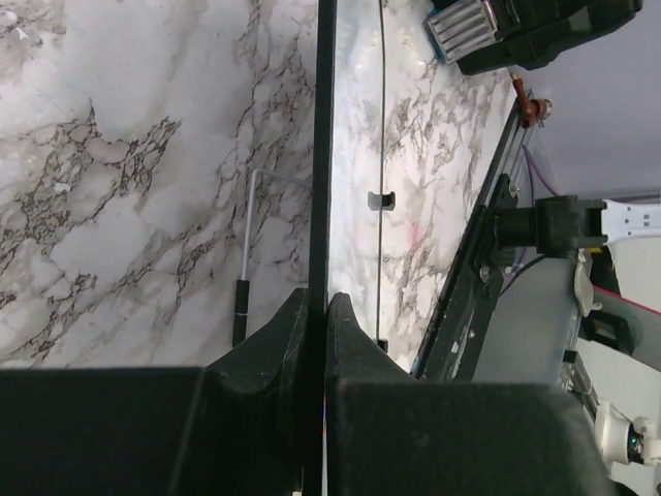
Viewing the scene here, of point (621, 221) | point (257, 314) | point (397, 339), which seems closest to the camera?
point (257, 314)

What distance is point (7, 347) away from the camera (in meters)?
0.221

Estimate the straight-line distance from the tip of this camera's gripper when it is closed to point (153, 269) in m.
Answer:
0.174

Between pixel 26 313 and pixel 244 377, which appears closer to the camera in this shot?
pixel 244 377

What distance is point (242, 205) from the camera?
32.8 cm

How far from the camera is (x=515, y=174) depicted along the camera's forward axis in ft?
2.401

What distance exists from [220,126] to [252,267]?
114mm

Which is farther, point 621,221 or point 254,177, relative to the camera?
point 621,221

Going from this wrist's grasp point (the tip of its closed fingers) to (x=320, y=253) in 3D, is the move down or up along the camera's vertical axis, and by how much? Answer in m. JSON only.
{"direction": "up", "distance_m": 0.019}

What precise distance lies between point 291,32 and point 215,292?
24.3cm

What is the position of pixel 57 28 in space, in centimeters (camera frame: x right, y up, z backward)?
(-16.4, 13.3, -23.8)

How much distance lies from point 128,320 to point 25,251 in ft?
0.235

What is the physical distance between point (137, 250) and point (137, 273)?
15 millimetres

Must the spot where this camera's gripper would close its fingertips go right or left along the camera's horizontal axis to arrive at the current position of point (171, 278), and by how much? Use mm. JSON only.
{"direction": "left", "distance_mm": 108}

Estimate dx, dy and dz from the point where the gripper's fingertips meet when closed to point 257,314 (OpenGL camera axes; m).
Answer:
(-0.057, -0.033, -0.189)

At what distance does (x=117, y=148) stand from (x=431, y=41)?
1.446 ft

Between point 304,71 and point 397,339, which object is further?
point 397,339

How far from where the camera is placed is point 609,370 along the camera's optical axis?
1.262 m

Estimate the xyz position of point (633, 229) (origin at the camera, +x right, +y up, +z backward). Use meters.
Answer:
(0.416, 0.032, -0.554)

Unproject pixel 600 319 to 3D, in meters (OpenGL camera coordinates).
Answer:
(0.787, -0.197, -1.178)

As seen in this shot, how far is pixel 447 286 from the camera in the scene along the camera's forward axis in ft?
1.848

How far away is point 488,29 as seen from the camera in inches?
19.60

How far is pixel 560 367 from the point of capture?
0.913 meters

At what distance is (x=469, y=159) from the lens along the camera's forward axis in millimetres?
610

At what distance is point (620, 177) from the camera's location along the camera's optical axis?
82.7cm

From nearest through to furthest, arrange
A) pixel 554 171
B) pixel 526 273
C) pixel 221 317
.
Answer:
pixel 221 317
pixel 526 273
pixel 554 171

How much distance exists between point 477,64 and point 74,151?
0.527 metres
